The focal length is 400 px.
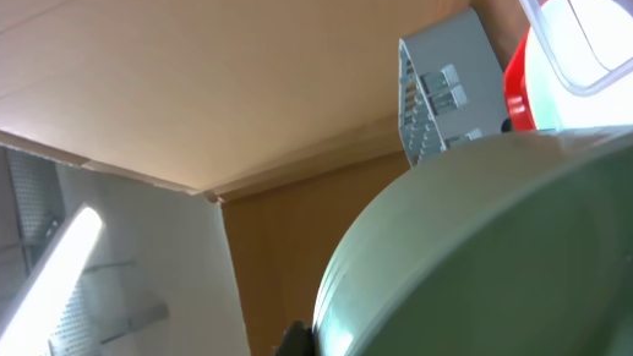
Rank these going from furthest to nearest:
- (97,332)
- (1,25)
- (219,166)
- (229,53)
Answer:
1. (97,332)
2. (219,166)
3. (229,53)
4. (1,25)

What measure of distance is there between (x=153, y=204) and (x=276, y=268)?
1398 millimetres

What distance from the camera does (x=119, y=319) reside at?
2084 millimetres

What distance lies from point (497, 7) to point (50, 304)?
4.528 ft

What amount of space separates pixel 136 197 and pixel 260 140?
5.400ft

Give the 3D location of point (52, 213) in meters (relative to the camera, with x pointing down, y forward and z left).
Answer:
(0.187, 2.063, 1.390)

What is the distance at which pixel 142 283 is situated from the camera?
2204 millimetres

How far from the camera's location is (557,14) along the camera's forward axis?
0.638ft

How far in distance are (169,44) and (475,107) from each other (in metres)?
0.431

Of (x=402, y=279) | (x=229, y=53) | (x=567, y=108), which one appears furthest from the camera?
(x=229, y=53)

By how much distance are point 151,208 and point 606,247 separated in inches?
96.53

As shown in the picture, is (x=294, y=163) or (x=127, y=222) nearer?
(x=294, y=163)

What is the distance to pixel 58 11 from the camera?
0.473 m

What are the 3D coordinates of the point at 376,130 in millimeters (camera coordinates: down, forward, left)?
(-128, 1081, -162)

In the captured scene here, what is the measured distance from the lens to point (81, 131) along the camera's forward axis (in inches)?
28.47

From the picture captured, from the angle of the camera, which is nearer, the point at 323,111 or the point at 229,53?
the point at 229,53

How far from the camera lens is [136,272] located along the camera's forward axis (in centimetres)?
220.5

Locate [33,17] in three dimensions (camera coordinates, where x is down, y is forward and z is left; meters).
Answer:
(-0.189, 0.472, 0.334)

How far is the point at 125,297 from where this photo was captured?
7.016ft

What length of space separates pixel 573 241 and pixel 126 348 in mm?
2406

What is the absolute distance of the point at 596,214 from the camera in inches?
4.34

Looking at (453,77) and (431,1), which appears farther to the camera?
(431,1)

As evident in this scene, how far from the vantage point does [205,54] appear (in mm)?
614
